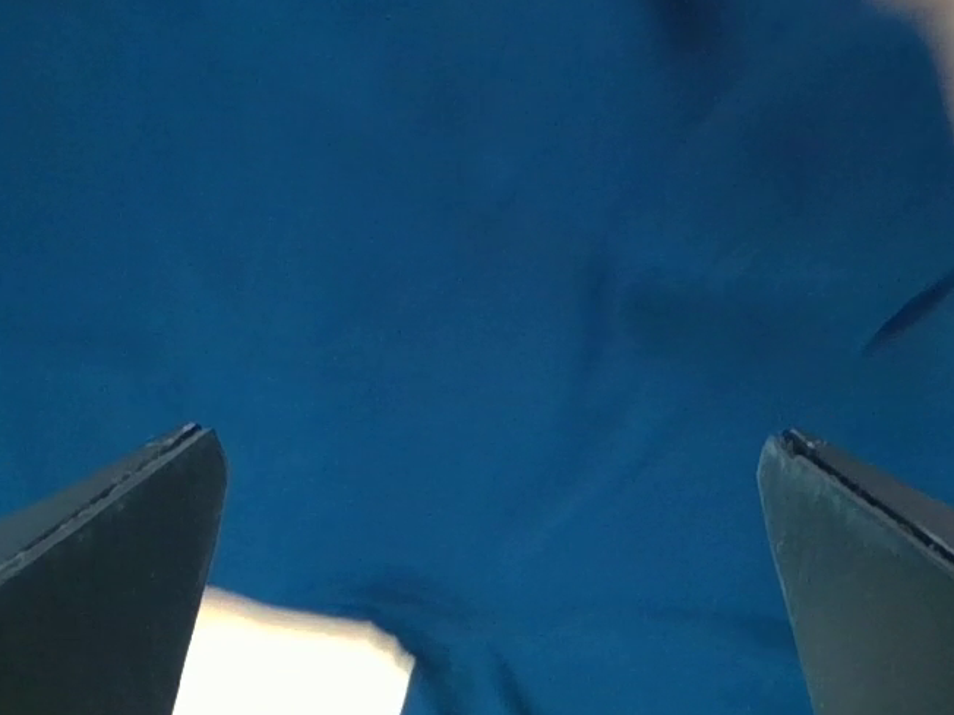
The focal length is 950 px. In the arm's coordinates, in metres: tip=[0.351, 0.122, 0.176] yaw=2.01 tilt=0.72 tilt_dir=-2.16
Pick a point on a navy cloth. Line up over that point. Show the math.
Navy cloth: at (381, 144)
Going straight down, the gripper lands at: (707, 255)
Error right in the picture ~ -0.114 m
Error up in the picture ~ 0.030 m
Picture right, in the arm's axes = (cos(yaw), sin(yaw)) = (cos(2.01), sin(2.01)) = (-0.425, 0.905)
Picture up, in the arm's axes = (-sin(yaw), cos(yaw)) = (-0.905, -0.425)
Move = error right * picture right + error up * picture up = -0.114 * (-0.425, 0.905) + 0.030 * (-0.905, -0.425) = (0.021, -0.116) m
New position = tip + move = (0.351, 0.122) + (0.021, -0.116) = (0.372, 0.006) m
Length of the move = sqrt(0.021**2 + (-0.116)**2) = 0.118 m
Already lined up (within 0.02 m)? 0.118 >= 0.02, so no
